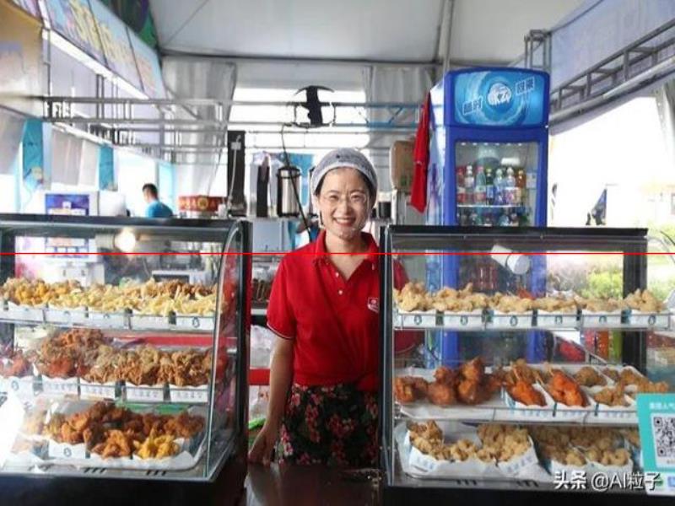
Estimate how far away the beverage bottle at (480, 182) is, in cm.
477.7
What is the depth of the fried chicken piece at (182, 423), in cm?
154.8
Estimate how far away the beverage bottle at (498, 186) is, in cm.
477.7
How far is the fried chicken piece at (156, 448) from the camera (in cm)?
147.5
